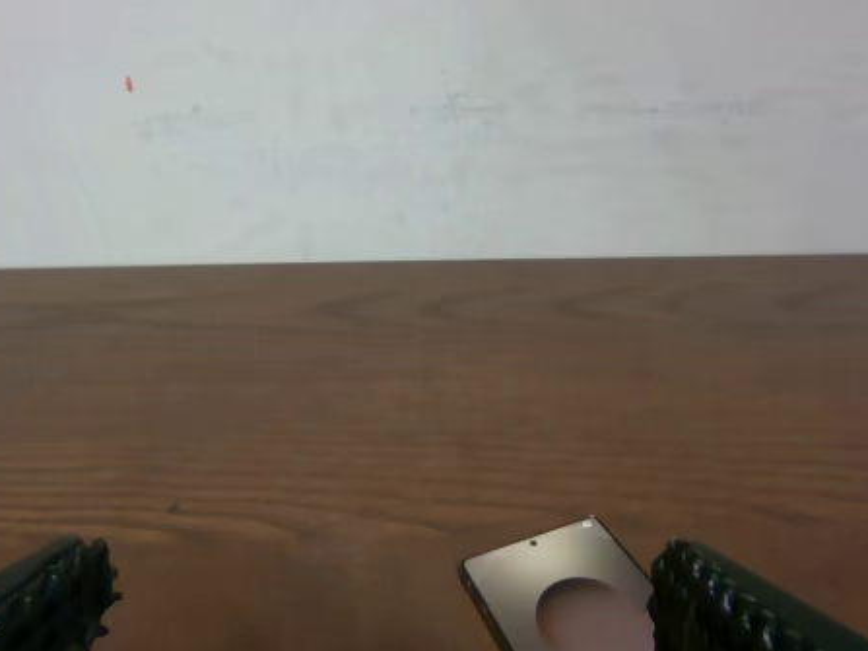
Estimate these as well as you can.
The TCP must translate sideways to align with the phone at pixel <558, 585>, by 7.9 centimeters right.
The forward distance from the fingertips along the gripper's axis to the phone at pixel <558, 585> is 13.8 centimeters.
